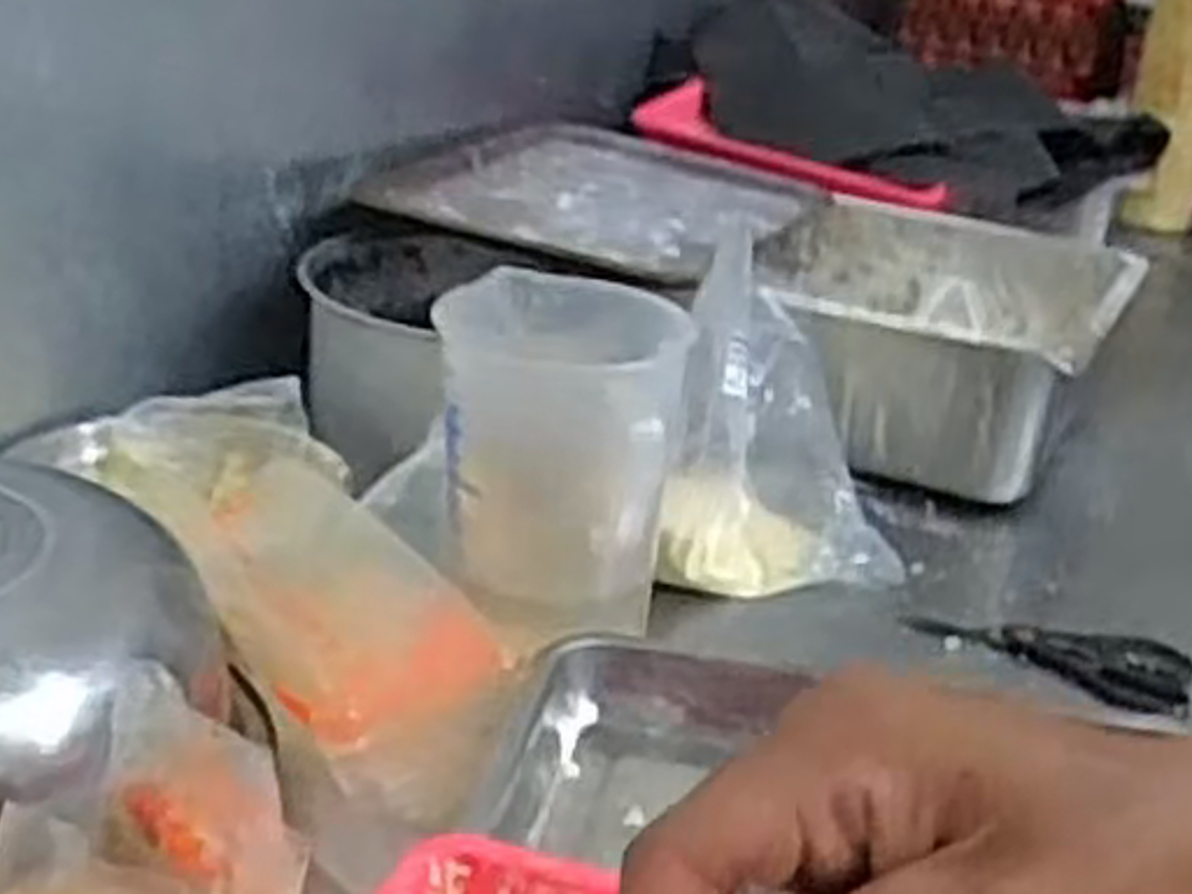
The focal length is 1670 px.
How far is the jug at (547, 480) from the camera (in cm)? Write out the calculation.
Opposite edges: (523, 269), (523, 649)
True size ≈ 22.4 cm
Apparent size = 649 - 269 = 380 px
Depth = focal length × true size / apparent size = 1670 × 22.4 / 380 = 98.4 cm
